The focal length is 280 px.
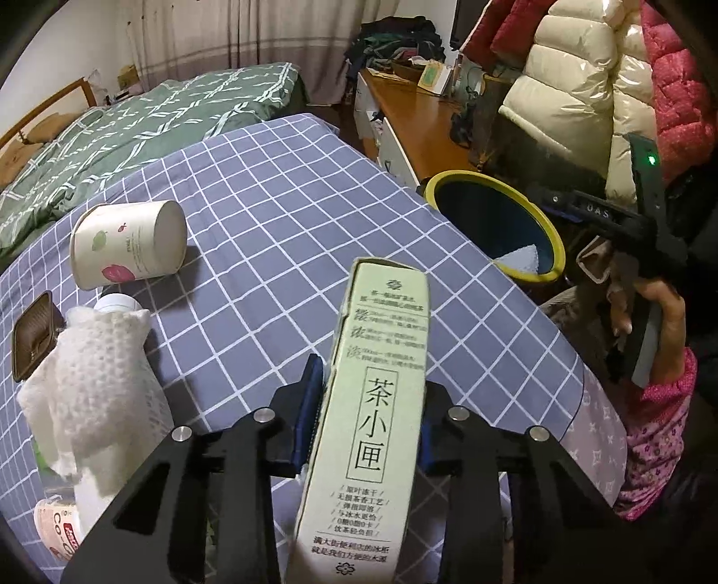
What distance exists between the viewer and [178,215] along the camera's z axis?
0.167 meters

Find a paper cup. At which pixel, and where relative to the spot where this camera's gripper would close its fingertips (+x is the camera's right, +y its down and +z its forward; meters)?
[130,243], offset (-0.148, -0.070, 0.003)

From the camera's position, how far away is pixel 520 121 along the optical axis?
1.292ft

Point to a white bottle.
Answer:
[117, 303]

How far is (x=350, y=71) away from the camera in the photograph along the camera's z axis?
1608mm

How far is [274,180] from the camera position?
242mm

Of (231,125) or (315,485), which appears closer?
(315,485)

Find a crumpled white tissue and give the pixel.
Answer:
(94,373)

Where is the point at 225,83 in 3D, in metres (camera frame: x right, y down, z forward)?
(-0.751, -1.222, 1.095)

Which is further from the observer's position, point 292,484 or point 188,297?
point 188,297

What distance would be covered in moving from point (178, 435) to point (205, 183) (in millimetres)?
247

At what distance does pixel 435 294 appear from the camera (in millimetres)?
194

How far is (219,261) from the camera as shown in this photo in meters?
0.187

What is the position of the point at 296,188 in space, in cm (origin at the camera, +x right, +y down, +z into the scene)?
(-5.5, -10.0, 24.0)

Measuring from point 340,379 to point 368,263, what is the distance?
47 mm

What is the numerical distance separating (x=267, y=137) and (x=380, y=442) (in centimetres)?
31.8

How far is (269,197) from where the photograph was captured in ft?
0.753

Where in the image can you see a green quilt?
[112,130]

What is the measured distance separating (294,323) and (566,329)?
2.008 feet

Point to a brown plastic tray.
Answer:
(34, 333)

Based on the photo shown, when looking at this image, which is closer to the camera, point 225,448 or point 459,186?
point 225,448

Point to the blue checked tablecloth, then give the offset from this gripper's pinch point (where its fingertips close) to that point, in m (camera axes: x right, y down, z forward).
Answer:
(287, 211), offset (-0.058, -0.107, 0.092)

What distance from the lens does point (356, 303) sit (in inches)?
3.82
